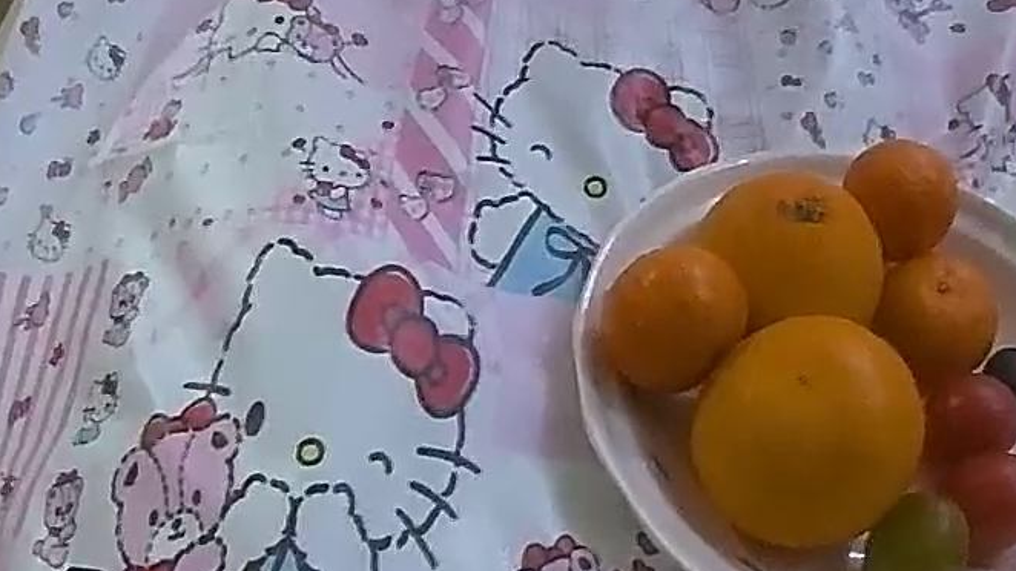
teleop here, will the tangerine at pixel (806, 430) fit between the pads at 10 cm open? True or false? True.
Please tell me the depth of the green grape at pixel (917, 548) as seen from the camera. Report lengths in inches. The green grape at pixel (917, 548) appears at a camera distance of 9.3 in.
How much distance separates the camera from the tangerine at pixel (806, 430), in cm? From the lens, the tangerine at pixel (806, 430) is about 23.2 cm away.
